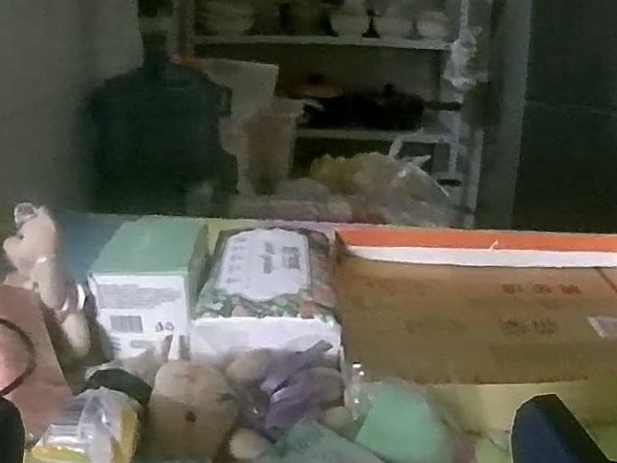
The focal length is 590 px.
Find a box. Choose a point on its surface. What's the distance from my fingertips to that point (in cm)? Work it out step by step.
Where the fingertips would meet: pixel (277, 387), depth: about 12.9 cm
Box: pixel (143, 279), depth: about 34.4 cm
Ahead = object depth - fingertip depth = 34.4 - 12.9 = 21.5 cm
Right of the fingertips: about -7.8 cm
Down from the fingertips: about -0.4 cm
Distance = sqrt(ahead^2 + right^2 + down^2) = sqrt(21.5^2 + (-7.8)^2 + (-0.4)^2) = 22.9 cm
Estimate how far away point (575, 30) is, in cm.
175.0
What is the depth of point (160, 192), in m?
1.162
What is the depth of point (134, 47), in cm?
141.1
